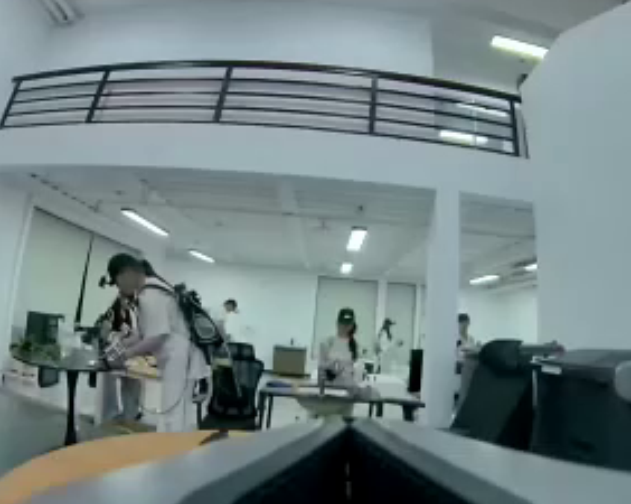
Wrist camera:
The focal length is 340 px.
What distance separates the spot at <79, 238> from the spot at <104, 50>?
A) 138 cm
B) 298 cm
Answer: B
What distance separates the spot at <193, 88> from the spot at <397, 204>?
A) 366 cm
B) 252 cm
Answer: B
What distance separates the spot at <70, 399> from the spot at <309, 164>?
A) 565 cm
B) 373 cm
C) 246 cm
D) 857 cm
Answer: C
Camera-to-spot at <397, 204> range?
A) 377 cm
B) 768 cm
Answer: A
